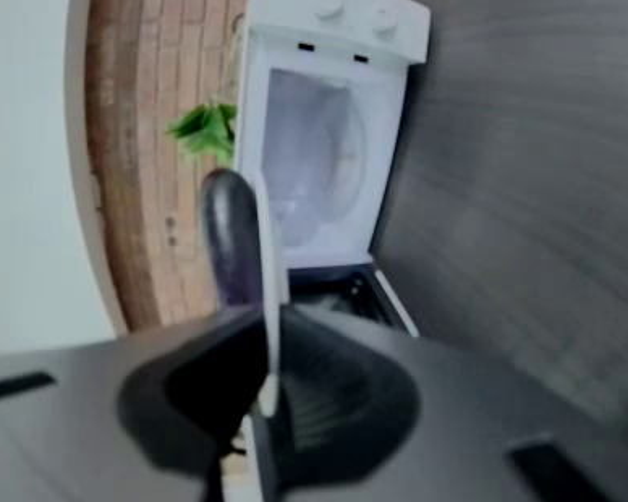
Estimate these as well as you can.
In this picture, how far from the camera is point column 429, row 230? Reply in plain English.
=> The camera's distance to point column 429, row 230 comes out to 32.3 cm.
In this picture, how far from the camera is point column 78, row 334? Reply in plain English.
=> The camera's distance to point column 78, row 334 comes out to 66.2 cm.
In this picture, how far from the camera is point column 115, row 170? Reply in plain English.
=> The camera's distance to point column 115, row 170 comes out to 52.2 cm.
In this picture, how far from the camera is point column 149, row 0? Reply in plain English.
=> The camera's distance to point column 149, row 0 comes out to 30.4 cm.
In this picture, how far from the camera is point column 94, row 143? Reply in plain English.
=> The camera's distance to point column 94, row 143 comes out to 45.7 cm.
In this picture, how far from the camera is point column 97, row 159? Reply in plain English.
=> The camera's distance to point column 97, row 159 comes out to 48.5 cm.
